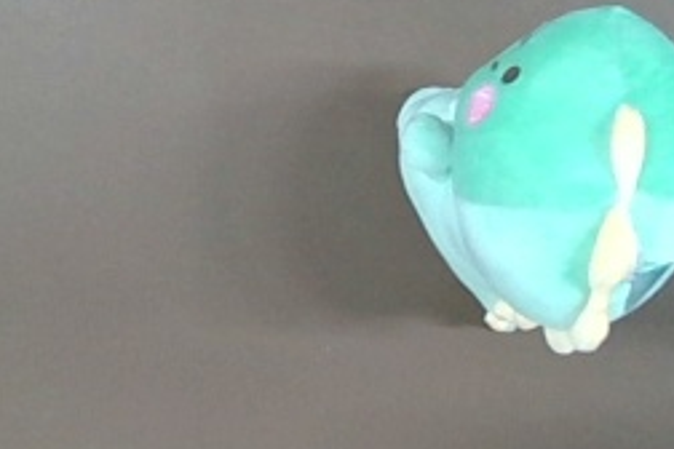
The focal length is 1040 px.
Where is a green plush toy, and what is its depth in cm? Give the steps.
Pixel: (563, 177)
Edges: (508, 47), (643, 302)
Apparent size = √((643 − 508)² + (302 − 47)²) = 289 px
Real size ≈ 11.0 cm
Distance = focal length × real size / apparent size = 1040 × 11.0 / 289 = 39.6 cm
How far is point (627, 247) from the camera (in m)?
0.371
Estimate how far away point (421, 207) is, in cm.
50.6
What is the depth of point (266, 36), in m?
0.544
